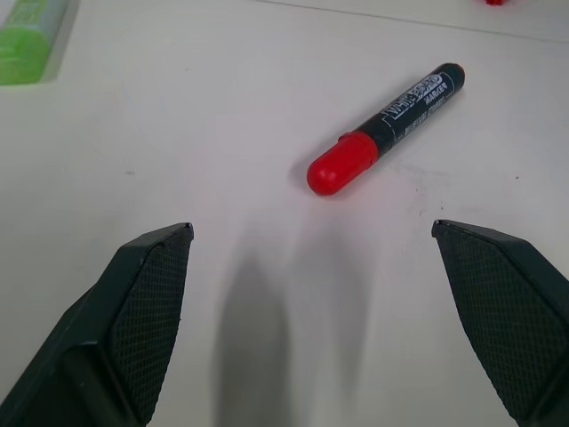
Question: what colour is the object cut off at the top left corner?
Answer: It's bright green with a paler section.

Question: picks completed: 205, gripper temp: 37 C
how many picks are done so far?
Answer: 205 picks are completed.

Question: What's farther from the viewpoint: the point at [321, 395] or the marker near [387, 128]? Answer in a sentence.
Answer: The marker near [387, 128] is further away.

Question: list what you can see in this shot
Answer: A red-capped black marker, a green object at the top left, a bit of something red at the top right edge, two dark gripper fingers and a white surface.

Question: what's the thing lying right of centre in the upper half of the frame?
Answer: It's a marker pen with a red cap and a black barrel.

